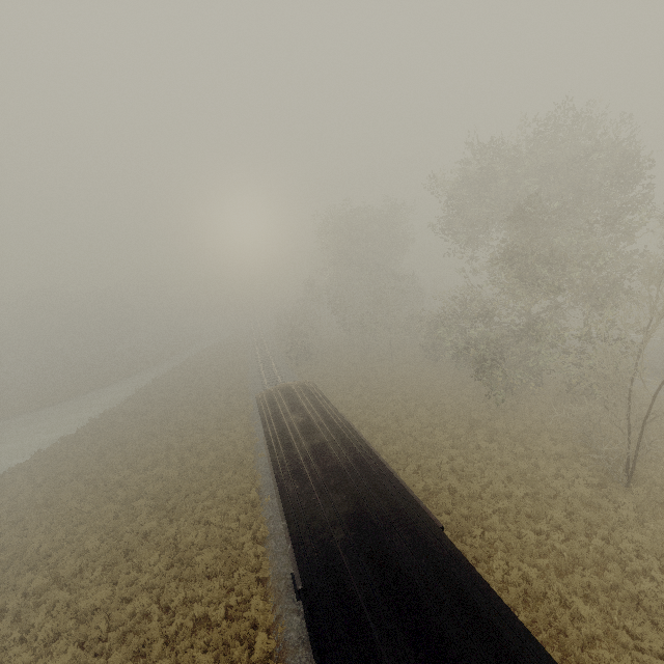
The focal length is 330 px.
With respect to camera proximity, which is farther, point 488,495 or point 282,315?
point 282,315

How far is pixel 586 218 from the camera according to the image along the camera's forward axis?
18.2 m

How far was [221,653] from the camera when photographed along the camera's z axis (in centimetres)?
1130

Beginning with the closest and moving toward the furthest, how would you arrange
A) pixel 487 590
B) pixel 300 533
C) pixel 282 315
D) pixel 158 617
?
pixel 487 590 < pixel 300 533 < pixel 158 617 < pixel 282 315

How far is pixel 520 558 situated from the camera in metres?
12.7

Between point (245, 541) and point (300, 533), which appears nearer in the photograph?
point (300, 533)

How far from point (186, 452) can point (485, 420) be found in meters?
21.6

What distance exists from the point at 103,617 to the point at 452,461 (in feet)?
57.0

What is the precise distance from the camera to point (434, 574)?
6801 mm

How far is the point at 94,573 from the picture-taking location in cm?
1506

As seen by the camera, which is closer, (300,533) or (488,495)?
(300,533)

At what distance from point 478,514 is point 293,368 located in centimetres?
2908

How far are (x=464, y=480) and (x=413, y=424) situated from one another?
19.9 ft

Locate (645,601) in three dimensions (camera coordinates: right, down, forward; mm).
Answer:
(9593, 8230, 10148)

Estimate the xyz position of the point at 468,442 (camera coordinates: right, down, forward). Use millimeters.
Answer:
(8482, 6869, 20641)

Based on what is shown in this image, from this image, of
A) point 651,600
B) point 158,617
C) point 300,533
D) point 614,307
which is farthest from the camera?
point 614,307

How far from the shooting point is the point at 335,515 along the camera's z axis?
880 centimetres

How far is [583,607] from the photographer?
33.8 ft

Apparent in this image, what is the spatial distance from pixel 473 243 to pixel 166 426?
2981cm
